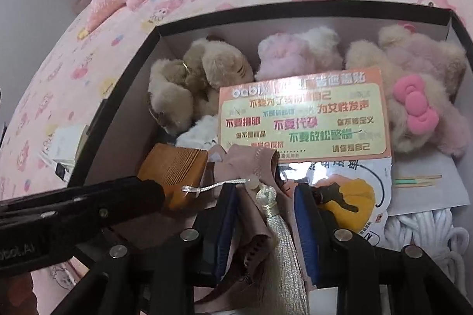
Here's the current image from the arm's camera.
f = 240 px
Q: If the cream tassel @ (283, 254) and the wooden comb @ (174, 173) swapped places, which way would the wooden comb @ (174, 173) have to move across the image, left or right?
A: right
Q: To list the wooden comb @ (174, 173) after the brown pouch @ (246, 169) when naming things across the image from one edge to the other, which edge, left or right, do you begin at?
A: right
